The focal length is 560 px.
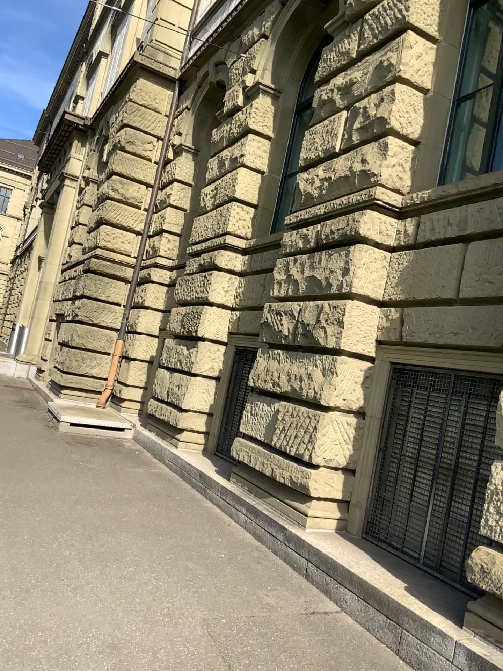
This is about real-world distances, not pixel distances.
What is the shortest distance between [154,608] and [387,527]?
7.41 ft

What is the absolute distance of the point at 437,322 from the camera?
445cm

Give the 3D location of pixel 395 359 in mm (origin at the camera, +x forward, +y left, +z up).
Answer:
(4895, -1271, -270)

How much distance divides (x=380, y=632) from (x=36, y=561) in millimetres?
2248

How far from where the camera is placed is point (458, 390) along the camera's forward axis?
4.34 m

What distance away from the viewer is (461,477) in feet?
13.7

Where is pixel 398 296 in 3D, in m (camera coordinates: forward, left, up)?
(4.93, -1.30, 0.28)

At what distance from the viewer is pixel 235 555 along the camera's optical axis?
430 centimetres

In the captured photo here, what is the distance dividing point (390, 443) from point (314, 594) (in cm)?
157

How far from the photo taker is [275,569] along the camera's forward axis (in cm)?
421

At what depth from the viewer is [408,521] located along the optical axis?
4.56 m

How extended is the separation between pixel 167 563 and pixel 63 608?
93 centimetres

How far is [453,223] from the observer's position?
14.8 ft

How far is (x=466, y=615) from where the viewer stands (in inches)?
127

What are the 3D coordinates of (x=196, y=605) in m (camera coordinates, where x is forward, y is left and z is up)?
(3.47, 0.34, -1.72)

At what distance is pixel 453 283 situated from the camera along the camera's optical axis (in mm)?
4379
